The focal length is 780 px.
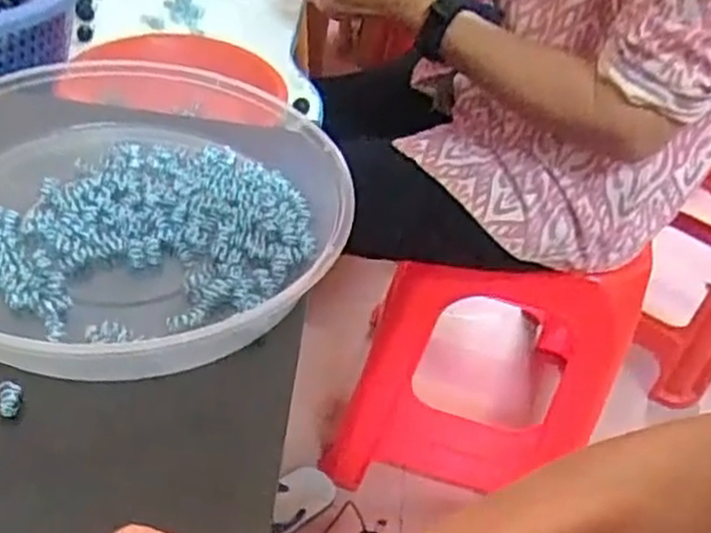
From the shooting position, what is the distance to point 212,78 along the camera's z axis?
0.47m

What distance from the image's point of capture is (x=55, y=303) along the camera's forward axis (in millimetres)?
355

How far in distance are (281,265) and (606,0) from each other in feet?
1.50

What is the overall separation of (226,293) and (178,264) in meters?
0.04

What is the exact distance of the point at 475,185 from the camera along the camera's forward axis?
2.685 ft

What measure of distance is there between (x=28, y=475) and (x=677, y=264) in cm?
151.8

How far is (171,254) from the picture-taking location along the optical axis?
1.313ft

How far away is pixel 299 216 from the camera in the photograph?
43.0cm

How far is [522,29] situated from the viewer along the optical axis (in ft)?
2.62

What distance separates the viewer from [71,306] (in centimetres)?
35.7

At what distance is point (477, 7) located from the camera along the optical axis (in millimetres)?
755

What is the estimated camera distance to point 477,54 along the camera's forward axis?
783 millimetres

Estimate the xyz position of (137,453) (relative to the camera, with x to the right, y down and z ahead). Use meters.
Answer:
(-0.103, 0.088, 0.352)

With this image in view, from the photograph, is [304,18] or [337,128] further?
[337,128]

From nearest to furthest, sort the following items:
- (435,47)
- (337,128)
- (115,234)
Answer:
(115,234)
(435,47)
(337,128)

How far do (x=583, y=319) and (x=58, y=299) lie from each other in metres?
0.76

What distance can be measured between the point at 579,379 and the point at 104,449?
817 mm

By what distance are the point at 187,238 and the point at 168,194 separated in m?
0.04

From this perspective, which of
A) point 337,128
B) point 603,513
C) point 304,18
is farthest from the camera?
point 337,128

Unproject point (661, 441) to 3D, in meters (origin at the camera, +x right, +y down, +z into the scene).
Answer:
(0.127, 0.075, 0.338)

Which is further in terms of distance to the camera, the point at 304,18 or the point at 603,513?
the point at 304,18

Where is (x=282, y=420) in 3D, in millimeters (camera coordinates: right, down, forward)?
(-37, 78, 384)
